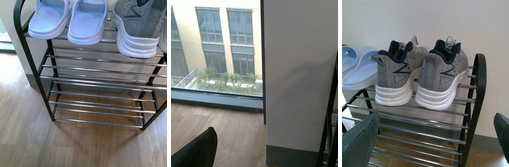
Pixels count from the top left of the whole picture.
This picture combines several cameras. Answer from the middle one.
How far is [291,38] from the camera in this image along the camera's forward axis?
20.56 inches

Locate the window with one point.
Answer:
(193, 26)

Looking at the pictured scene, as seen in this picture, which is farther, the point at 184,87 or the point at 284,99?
the point at 184,87

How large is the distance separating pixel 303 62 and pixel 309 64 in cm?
1.9

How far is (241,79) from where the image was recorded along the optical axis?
116.6 cm

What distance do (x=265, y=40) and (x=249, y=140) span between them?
0.549 metres

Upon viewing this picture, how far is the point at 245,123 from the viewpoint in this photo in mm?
1046

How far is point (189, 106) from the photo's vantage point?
1.194 meters

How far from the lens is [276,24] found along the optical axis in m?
0.516

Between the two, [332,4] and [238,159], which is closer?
[332,4]

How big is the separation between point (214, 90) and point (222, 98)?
79mm

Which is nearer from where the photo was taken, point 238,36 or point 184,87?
point 238,36

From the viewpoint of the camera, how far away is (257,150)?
0.888 metres

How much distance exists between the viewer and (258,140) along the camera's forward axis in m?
0.938

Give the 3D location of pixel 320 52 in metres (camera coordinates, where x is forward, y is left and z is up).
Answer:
(0.520, -0.170, 0.080)

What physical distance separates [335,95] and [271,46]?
0.729 feet

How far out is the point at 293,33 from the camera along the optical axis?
1.688 feet

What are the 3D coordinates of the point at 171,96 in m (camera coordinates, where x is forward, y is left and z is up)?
(1.242, 0.473, -0.077)
